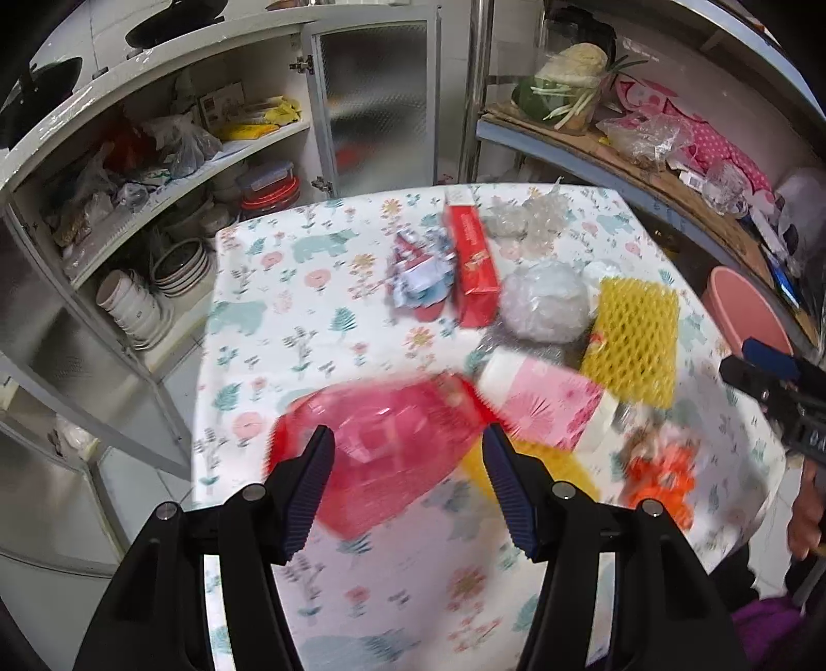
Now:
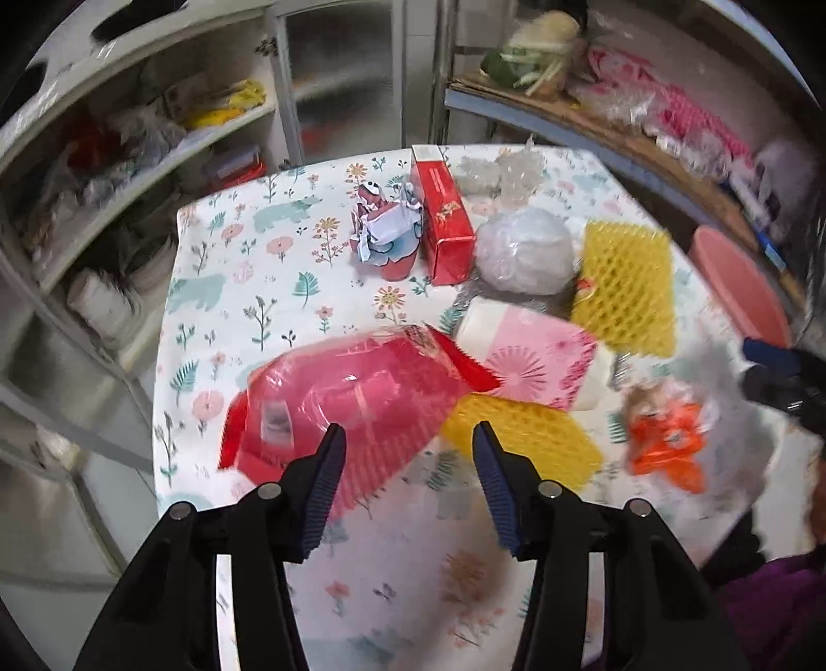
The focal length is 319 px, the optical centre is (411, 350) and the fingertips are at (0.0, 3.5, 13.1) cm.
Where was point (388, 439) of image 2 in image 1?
[412, 468]
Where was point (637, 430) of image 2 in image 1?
[634, 470]
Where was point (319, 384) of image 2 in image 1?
[355, 416]
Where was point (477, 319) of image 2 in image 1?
[497, 369]
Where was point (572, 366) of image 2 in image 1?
[578, 413]
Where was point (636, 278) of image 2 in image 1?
[643, 334]
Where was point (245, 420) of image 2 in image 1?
[286, 443]
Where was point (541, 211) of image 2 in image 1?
[563, 265]
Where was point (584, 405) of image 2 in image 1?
[586, 447]
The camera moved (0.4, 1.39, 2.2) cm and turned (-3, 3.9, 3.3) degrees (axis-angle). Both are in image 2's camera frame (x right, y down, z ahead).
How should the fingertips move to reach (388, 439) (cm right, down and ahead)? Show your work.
Match in image 1: (412, 468)
Lens distortion: too large to triangulate
Estimated depth ~ 14.7 cm
Right of the camera = (x - centre x) * depth / focal length = (388 - 411) * 14.7 / 319 = -1.1 cm
Down from the camera = (y - centre y) * depth / focal length = (439 - 350) * 14.7 / 319 = 4.1 cm
Offset = (right, down, depth) - fingertips = (-1.1, 4.1, 14.7) - (0.0, 3.5, 13.1) = (-1.1, 0.6, 1.6) cm
Between the fingers? maybe
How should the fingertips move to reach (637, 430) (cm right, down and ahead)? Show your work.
Match in image 1: (634, 470)
Lens distortion: too large to triangulate
Estimated depth ~ 15.0 cm
Right of the camera ~ 13.5 cm
Down from the camera ~ 4.8 cm
Offset = (right, down, depth) - fingertips = (13.5, 4.8, 15.0) - (0.0, 3.5, 13.1) = (13.5, 1.3, 1.9) cm
Between the fingers? no
